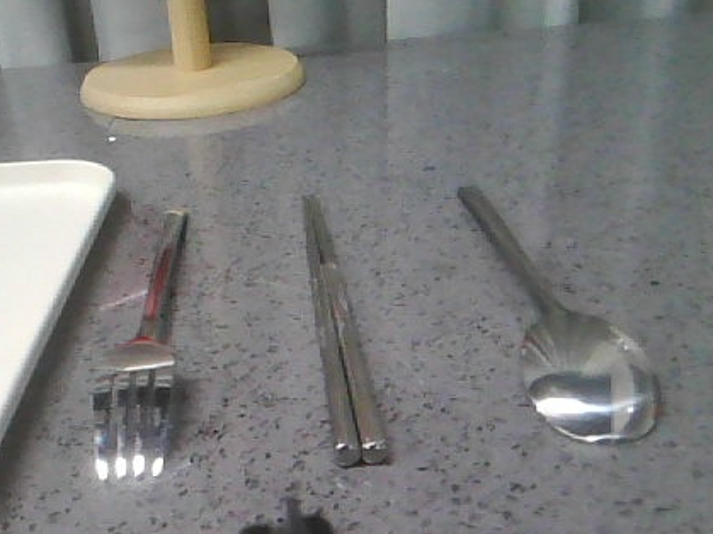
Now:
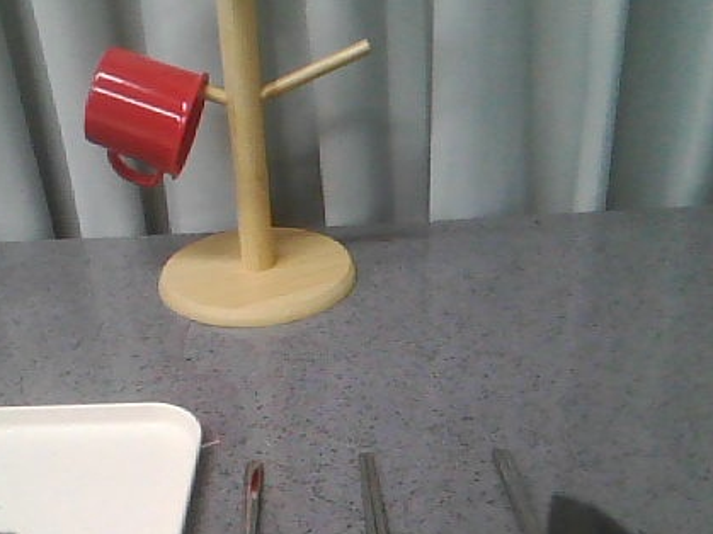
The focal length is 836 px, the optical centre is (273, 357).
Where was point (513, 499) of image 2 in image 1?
[481, 220]
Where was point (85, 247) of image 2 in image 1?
[3, 73]
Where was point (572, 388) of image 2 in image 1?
[547, 141]
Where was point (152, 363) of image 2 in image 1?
[67, 148]
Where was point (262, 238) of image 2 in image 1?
[197, 35]
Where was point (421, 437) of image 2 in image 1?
[374, 184]
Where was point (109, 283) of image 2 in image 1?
[26, 96]
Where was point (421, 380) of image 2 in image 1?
[375, 145]
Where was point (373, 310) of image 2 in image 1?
[322, 100]
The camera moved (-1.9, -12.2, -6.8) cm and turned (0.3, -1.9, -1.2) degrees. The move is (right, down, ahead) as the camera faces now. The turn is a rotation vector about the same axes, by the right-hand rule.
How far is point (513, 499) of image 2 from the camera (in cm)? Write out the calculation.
Match in image 1: (481, 220)
Lens distortion: small
Without the rotation = (481, 220) rotated by (-0.3, 1.9, 1.2) degrees = (513, 228)
Shift in y = 228 - 499 = -271 px
Pixels from centre = 228 - 357 = -129 px
Depth = (focal length × move down - pixels from centre × move ahead) / shift = (836 × (-12.2) - (-129) × (-6.8)) / (-271) = (-10199.2 - 877.2) / (-271) = -11076.4 / (-271) = 40.9 cm
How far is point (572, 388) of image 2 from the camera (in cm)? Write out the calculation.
Match in image 1: (547, 141)
Lens distortion: small
Without the rotation = (547, 141) rotated by (-0.3, 1.9, 1.2) degrees = (582, 149)
Shift in y = 149 - 388 = -239 px
Pixels from centre = 149 - 357 = -208 px
Depth = (focal length × move down - pixels from centre × move ahead) / shift = (836 × (-12.2) - (-208) × (-6.8)) / (-239) = (-10199.2 - 1414.4) / (-239) = -11613.6 / (-239) = 48.6 cm
